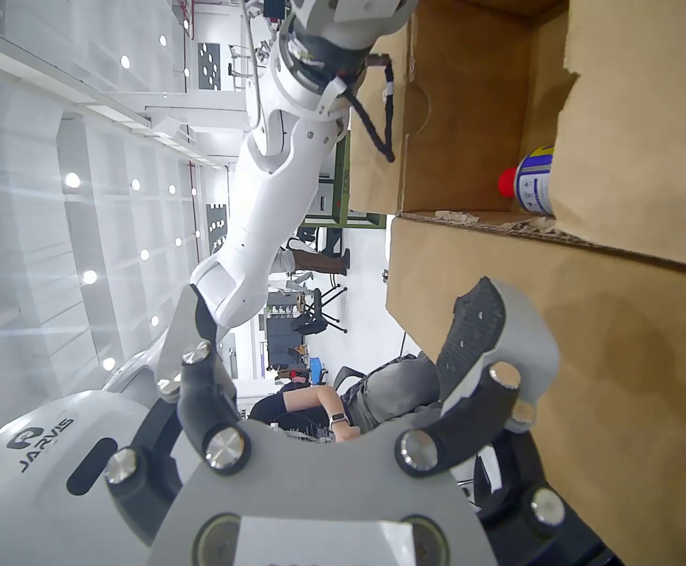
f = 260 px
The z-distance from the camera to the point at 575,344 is 0.109 m.
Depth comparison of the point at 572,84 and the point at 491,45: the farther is the point at 491,45.
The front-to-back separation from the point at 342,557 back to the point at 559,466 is 0.074 m.
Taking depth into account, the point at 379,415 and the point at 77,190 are 5.346 m apart.
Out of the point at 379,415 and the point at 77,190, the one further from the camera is the point at 77,190.
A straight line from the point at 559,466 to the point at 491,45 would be 0.398 m long.
